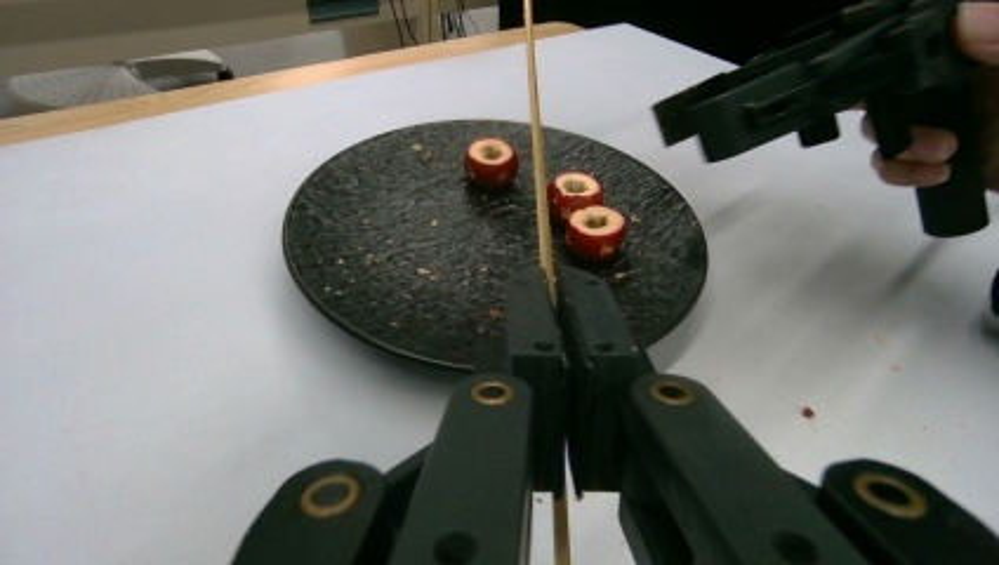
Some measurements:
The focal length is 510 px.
What's the distance from my viewpoint to the red cored fruit at (491,158)? Use a full sentence.
=> Along the camera's viewing axis, the red cored fruit at (491,158) is 0.299 meters out.
Width across the red cored fruit at (491,158), please. Use a full sentence.
=> A gripper closing on the red cored fruit at (491,158) needs an opening of about 0.029 meters.
